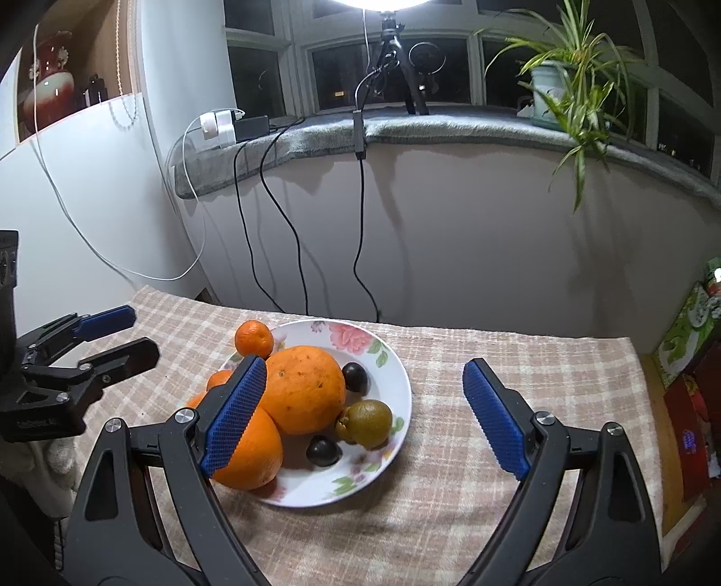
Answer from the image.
Tell me: the tripod at (401,56) or the big orange at (302,388), which is nearer the camera?
Answer: the big orange
What's the distance to the floral plate at (387,360) from the camera position? Answer in inches.
Answer: 9 in
Estimate the distance from the camera to pixel (190,357). Answer in inches.
Answer: 11 in
Distance of pixel (450,414) from the lens? Answer in inches.
Answer: 8 in
Please identify which of pixel (315,98) and pixel (367,410) is nearest the camera.
Answer: pixel (367,410)
please estimate depth for pixel (157,182)
Answer in inches.
Answer: 18 in
